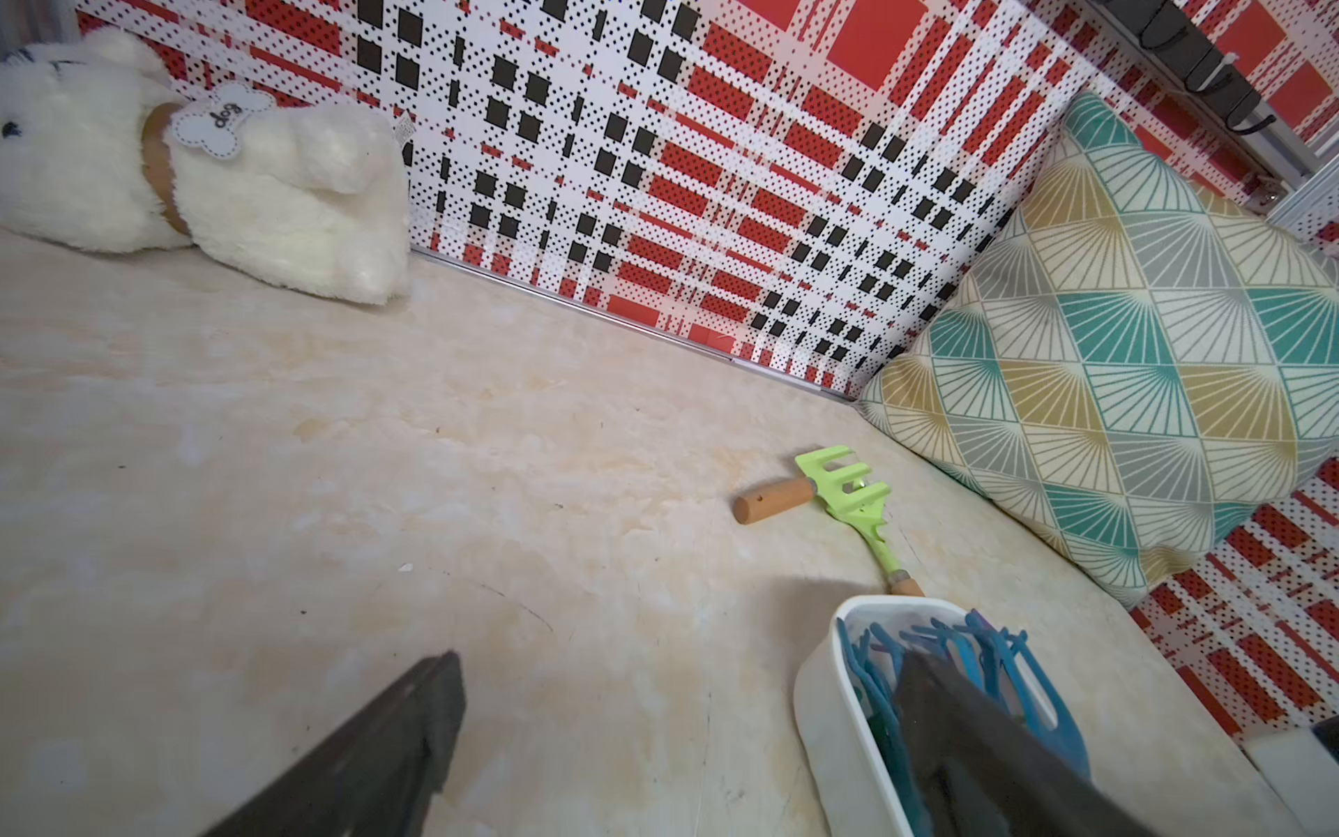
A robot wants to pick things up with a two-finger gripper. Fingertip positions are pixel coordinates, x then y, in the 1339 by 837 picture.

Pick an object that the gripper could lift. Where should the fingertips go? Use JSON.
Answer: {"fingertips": [[747, 483], [804, 532]]}

